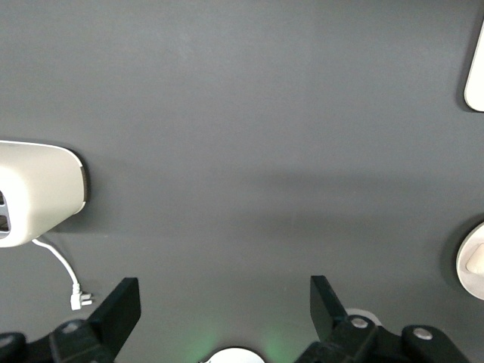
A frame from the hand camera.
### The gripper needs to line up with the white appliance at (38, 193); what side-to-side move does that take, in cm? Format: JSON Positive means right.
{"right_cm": -29.2}

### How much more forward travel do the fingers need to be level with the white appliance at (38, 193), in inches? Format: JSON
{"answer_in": 10.4}

